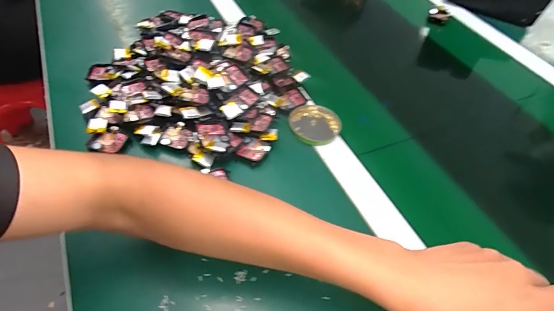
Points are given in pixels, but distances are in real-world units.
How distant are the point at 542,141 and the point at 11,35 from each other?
1273 millimetres

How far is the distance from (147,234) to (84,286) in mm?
94

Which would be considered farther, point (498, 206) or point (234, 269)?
point (498, 206)

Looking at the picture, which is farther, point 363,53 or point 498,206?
point 363,53

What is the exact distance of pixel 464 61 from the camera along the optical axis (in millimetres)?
719

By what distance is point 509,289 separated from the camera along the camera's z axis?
0.780 ft

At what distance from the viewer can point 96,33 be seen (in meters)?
0.544

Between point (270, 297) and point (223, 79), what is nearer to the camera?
point (270, 297)

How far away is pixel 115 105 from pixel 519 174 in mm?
1004

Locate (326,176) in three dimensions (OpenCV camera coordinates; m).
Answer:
(0.061, 0.026, 0.415)

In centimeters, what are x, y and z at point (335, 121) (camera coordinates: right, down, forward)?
(8.0, -4.7, 46.1)

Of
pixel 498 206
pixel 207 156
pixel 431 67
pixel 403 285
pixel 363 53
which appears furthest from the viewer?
pixel 363 53

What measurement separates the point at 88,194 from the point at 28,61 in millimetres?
779

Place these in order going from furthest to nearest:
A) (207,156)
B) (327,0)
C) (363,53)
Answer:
(363,53), (327,0), (207,156)

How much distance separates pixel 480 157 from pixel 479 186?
101 mm

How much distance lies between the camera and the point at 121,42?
0.531 m

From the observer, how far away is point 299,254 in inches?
9.52

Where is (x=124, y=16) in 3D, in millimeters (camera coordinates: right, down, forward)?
(-267, -243, 578)

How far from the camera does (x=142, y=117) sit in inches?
16.47

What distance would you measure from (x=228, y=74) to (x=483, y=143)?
2.747 feet

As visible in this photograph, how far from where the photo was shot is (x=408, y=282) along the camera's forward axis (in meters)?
0.244

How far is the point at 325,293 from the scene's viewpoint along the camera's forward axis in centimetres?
32.0

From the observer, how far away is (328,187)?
0.410 meters
